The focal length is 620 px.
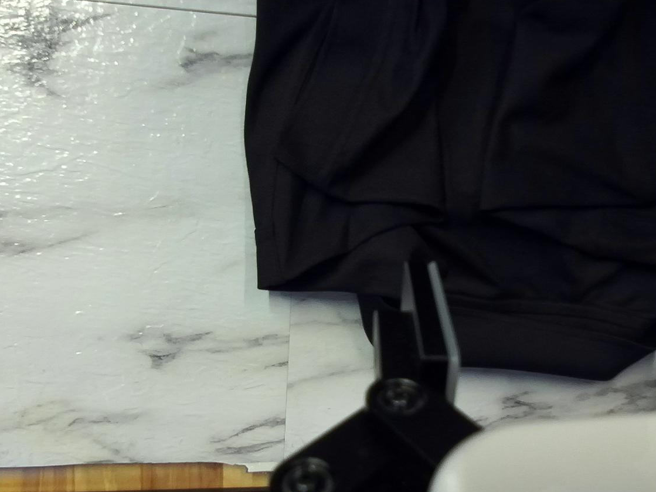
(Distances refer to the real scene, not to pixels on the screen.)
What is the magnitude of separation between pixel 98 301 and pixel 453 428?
315 mm

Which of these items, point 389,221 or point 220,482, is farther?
point 220,482

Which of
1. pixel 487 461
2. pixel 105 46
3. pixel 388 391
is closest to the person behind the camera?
pixel 487 461

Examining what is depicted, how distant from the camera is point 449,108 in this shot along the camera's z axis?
378mm

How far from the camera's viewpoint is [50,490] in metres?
0.380

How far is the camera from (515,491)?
0.228 feet

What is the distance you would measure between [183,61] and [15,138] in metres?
0.104

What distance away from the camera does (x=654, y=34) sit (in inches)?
15.00

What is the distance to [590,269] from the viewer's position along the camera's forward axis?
1.250ft

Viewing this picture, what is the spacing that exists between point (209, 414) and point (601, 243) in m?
0.263

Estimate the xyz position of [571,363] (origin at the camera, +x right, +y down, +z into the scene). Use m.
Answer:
(0.150, 0.072, 0.371)

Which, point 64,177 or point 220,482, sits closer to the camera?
point 64,177

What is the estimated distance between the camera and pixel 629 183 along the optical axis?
37.4 centimetres

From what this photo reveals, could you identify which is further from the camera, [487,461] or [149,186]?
[149,186]

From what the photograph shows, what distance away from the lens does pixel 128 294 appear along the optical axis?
0.372 metres

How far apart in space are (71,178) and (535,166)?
0.273 m

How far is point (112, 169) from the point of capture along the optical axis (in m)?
0.365

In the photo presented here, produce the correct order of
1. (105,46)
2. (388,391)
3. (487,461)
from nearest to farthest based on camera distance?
(487,461) < (388,391) < (105,46)

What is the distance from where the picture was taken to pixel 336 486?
0.306 ft

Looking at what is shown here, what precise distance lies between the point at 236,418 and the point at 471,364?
0.151 metres

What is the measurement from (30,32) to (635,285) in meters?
0.386

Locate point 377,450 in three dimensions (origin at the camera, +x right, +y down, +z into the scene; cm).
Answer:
(0.8, 3.4, 10.0)

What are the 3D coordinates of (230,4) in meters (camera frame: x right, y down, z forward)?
(-0.056, -0.138, 0.365)
